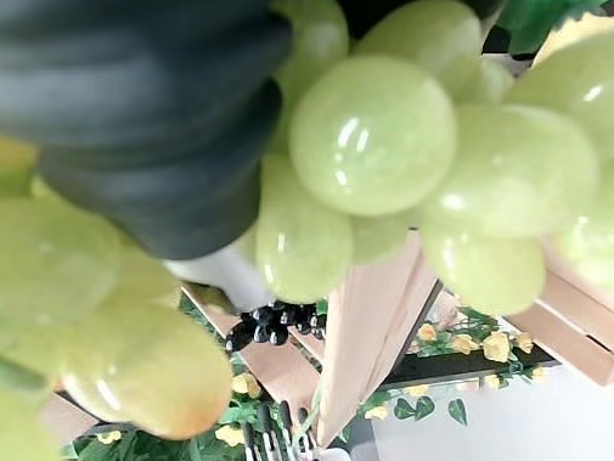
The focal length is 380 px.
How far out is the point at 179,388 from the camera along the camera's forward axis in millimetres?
82

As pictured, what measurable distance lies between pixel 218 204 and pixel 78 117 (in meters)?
0.024

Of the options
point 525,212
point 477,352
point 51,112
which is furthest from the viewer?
point 477,352

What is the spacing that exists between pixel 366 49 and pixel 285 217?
3.8 cm

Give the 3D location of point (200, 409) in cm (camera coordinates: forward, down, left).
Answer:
(8.5, 3.9, 2.3)

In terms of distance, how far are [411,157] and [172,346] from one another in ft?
0.206

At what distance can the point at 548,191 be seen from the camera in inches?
2.57

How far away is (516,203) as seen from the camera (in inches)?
2.64

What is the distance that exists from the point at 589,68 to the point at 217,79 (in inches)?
2.74

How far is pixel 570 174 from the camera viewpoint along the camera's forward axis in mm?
65

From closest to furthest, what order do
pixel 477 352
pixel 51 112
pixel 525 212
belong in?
pixel 51 112 → pixel 525 212 → pixel 477 352

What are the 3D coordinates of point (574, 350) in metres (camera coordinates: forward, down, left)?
(0.696, 0.217, -0.483)

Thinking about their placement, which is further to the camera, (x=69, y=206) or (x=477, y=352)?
(x=477, y=352)

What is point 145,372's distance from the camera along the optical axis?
80 millimetres

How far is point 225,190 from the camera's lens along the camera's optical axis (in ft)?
0.204

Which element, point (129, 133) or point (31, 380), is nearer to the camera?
point (129, 133)

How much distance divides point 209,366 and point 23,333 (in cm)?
3.6

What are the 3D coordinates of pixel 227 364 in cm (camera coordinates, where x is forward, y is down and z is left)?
(9.3, 3.2, 1.9)

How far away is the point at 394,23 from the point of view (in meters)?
0.076

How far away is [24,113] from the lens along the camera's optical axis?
0.048 metres

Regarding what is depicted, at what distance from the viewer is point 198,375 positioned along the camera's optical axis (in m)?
0.085

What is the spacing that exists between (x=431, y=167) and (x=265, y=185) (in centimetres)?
3.1

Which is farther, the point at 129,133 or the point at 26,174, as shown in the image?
the point at 26,174
